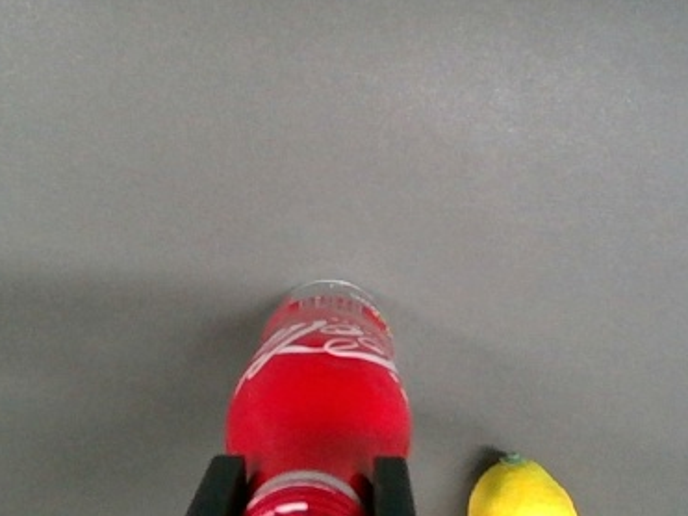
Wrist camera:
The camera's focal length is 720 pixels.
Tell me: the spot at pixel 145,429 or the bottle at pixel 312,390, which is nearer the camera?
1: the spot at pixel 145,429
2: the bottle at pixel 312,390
2
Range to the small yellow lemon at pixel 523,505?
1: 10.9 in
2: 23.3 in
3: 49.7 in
1
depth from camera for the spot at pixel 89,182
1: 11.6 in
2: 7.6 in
1
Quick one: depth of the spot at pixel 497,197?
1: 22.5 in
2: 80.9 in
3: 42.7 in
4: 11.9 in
4
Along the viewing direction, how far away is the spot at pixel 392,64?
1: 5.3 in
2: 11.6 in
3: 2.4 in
2
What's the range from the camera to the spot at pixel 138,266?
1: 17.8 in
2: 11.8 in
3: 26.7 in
2
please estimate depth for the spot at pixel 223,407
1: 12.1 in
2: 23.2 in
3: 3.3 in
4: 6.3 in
1
